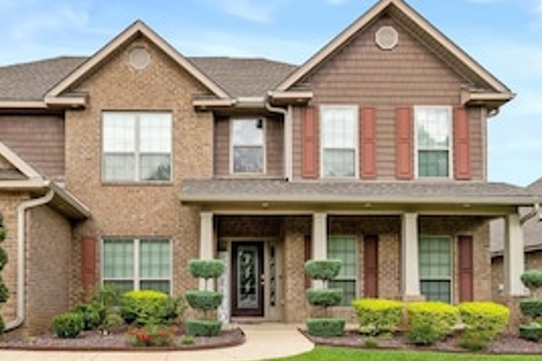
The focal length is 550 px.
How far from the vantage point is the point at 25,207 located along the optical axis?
10.6 metres

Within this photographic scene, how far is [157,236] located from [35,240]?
3.36m

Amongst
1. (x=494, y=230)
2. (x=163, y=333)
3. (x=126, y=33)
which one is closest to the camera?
(x=163, y=333)

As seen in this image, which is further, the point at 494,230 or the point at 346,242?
the point at 494,230

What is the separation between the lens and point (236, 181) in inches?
552

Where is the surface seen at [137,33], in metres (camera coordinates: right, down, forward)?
(-3.46, -3.64, 14.35)

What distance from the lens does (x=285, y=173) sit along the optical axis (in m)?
14.8

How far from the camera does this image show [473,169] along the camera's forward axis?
15371 millimetres

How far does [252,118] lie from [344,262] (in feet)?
15.1

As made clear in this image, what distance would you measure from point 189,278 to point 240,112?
470 cm

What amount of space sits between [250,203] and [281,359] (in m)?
5.25

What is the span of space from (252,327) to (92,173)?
223 inches

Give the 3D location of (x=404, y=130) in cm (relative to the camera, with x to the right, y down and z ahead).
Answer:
(344, -119, 1527)

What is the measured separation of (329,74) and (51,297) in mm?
9093

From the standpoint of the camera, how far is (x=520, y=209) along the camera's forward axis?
14120 mm

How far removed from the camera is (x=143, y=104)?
46.9ft

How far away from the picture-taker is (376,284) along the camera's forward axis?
568 inches

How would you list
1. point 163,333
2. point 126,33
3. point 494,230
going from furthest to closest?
1. point 494,230
2. point 126,33
3. point 163,333

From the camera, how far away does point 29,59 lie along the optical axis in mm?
18945

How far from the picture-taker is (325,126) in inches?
593

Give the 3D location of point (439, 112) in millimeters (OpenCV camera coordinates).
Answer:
(4369, -1663, 15544)

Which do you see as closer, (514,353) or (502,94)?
(514,353)

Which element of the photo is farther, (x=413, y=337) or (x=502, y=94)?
(x=502, y=94)
